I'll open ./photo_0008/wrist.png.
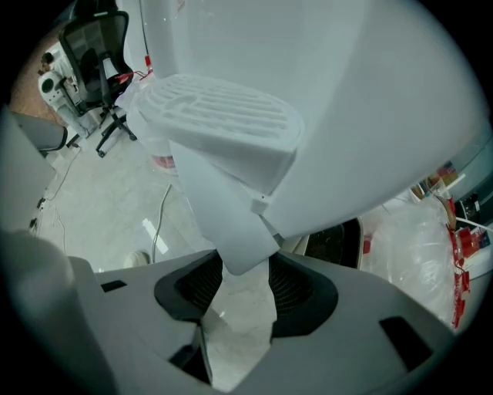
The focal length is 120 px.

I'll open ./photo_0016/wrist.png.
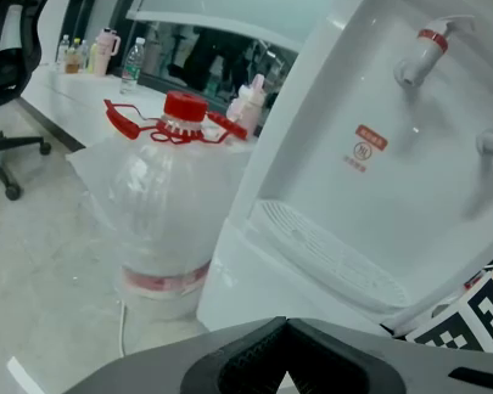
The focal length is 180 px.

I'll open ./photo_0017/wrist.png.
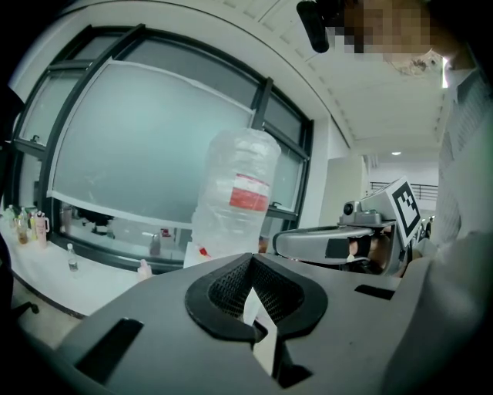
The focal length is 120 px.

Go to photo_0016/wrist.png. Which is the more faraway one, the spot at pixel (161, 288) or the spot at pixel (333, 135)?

The spot at pixel (161, 288)

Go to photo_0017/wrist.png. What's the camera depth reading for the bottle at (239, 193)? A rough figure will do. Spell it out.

Thirteen inches

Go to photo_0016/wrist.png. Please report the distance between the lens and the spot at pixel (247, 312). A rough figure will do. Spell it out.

Twelve inches

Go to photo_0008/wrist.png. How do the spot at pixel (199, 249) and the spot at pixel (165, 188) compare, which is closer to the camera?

The spot at pixel (199, 249)

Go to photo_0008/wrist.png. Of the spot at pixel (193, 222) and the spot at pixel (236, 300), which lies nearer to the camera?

The spot at pixel (236, 300)

